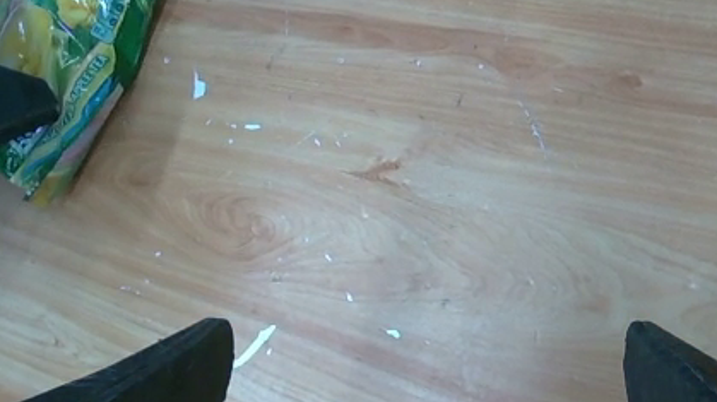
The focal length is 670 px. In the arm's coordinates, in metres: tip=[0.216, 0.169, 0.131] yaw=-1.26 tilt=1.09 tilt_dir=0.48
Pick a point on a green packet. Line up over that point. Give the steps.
Green packet: pixel (38, 7)
Going straight down, the gripper lands at: (533, 358)
Offset right in the picture ≈ -0.245 m
Offset up in the picture ≈ 0.179 m
Picture right, in the arm's axes = (cos(yaw), sin(yaw)) = (cos(-1.26), sin(-1.26)) = (0.306, -0.952)
Picture up, in the arm's axes = (-sin(yaw), cos(yaw)) = (0.952, 0.306)
Move = offset right × picture right + offset up × picture up = -0.245 × (0.306, -0.952) + 0.179 × (0.952, 0.306) = (0.095, 0.288) m
Goal = tip + move = (0.216, 0.169) + (0.095, 0.288) = (0.311, 0.457) m
Distance to move = √(0.095² + 0.288²) = 0.303 m
Lined up before moving (within 0.02 m)? 0.303 ≥ 0.02, so no
